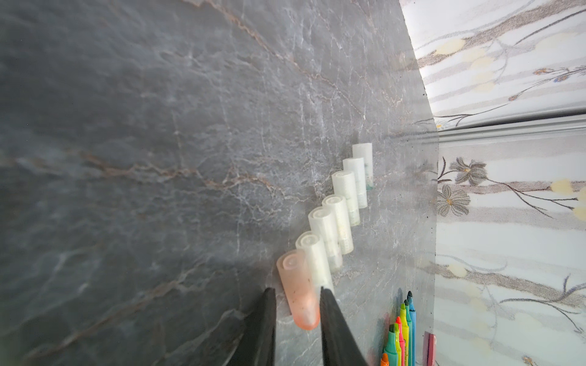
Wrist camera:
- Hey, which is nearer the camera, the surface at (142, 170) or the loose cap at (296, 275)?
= surface at (142, 170)
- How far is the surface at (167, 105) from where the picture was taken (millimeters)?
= 66
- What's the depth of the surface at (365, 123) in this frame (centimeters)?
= 19.2
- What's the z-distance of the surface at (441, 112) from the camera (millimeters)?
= 611
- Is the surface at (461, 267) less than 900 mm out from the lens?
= Yes
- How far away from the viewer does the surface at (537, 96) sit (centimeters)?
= 51.3
